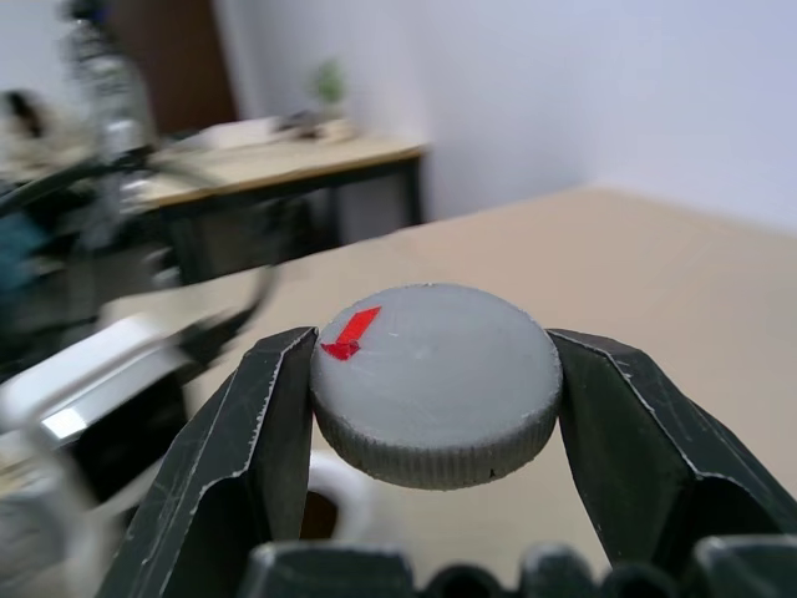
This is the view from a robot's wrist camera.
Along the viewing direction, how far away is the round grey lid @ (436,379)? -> 8.8 cm
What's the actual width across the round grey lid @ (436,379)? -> 4.5 cm
